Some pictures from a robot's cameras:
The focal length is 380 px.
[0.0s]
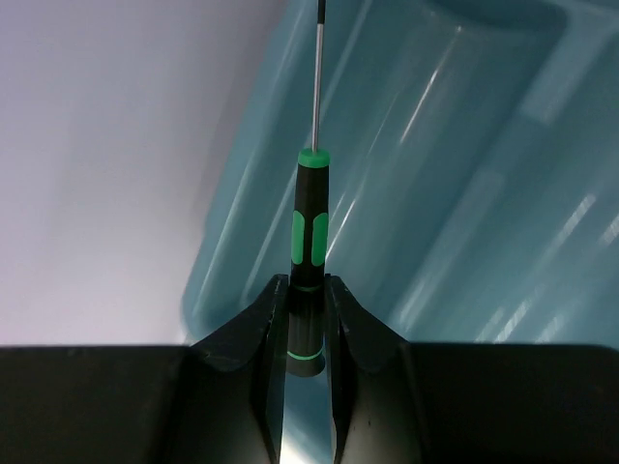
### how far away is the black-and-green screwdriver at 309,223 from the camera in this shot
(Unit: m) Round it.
0.12 m.

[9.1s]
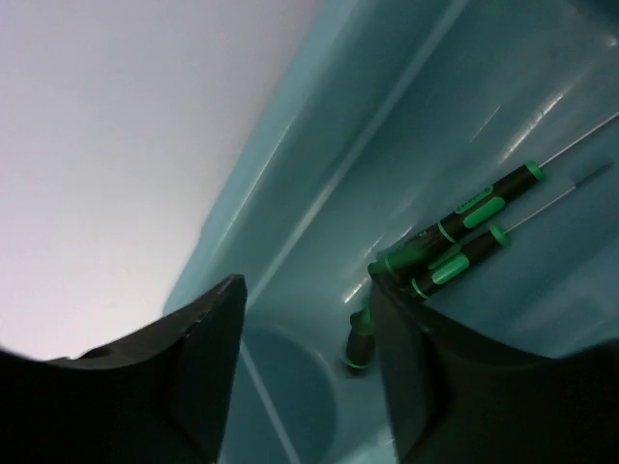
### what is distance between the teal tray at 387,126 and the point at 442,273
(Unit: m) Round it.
0.08 m.

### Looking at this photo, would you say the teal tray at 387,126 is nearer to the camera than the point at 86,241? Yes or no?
Yes.

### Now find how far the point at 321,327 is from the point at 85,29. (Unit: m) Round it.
0.20 m.

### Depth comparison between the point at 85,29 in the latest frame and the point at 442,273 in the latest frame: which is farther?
The point at 442,273 in the latest frame.

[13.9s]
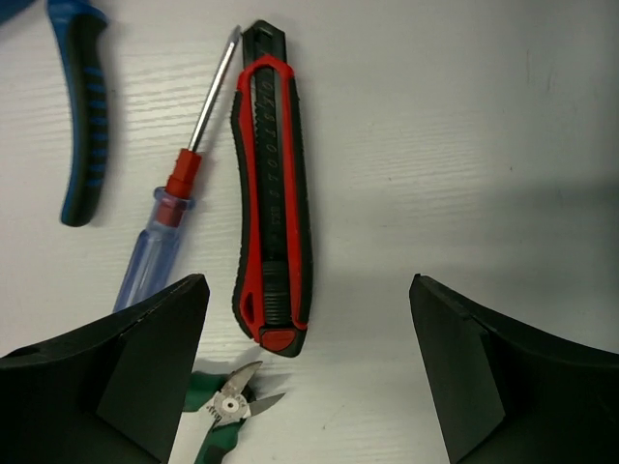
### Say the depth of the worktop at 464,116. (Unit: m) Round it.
0.18 m.

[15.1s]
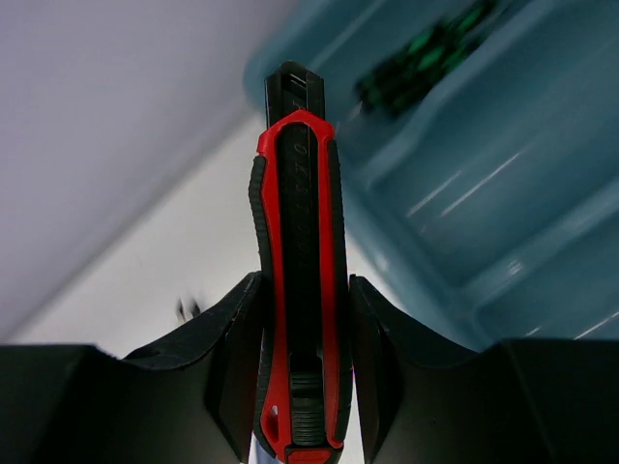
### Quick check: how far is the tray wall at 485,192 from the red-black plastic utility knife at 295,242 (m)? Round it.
0.22 m.

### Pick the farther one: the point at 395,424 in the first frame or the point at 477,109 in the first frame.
The point at 477,109 in the first frame.

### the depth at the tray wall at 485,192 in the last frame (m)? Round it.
0.30 m.

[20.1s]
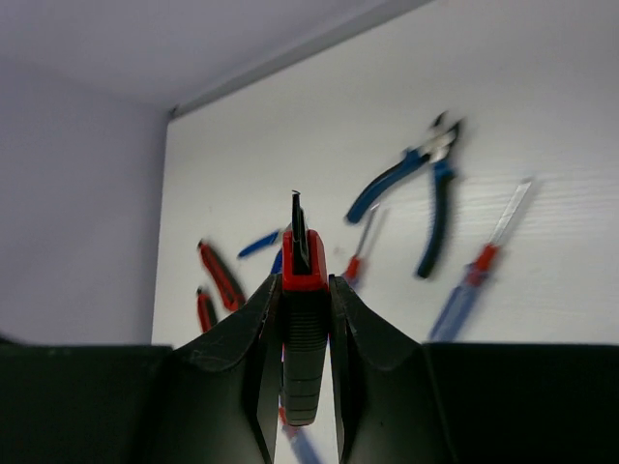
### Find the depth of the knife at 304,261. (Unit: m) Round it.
0.13 m.

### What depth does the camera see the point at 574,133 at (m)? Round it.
0.29 m.

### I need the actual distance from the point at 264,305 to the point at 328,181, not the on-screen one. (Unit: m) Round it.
0.36 m.

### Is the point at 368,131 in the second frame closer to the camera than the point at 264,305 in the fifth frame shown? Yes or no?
No.

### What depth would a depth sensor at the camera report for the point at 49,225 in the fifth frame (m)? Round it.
0.67 m.

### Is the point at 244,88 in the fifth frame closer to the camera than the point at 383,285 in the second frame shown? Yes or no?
No.

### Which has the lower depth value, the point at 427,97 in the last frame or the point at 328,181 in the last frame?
The point at 427,97 in the last frame.

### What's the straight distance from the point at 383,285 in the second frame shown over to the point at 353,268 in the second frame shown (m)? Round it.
0.10 m.

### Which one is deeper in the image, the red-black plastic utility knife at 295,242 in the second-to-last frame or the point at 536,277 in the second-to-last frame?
The point at 536,277 in the second-to-last frame.

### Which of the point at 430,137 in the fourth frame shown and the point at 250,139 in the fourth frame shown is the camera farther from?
The point at 250,139 in the fourth frame shown.

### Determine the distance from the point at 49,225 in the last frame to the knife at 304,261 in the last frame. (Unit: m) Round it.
0.71 m.

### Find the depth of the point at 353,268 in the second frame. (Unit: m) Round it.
0.23 m.

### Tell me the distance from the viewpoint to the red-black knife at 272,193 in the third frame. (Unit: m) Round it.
0.18 m.

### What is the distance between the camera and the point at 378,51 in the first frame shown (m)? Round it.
0.23 m.

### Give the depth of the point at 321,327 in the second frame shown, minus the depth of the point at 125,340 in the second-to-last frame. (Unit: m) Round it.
-0.22 m.

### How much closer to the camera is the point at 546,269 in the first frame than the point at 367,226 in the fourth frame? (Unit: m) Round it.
0.05 m.

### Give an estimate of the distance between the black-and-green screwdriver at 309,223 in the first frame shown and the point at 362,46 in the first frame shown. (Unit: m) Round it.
0.15 m.

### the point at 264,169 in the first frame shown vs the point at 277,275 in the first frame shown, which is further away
The point at 264,169 in the first frame shown.

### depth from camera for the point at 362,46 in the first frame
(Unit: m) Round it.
0.22 m.

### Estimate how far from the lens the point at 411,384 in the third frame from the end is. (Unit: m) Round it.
0.21 m.

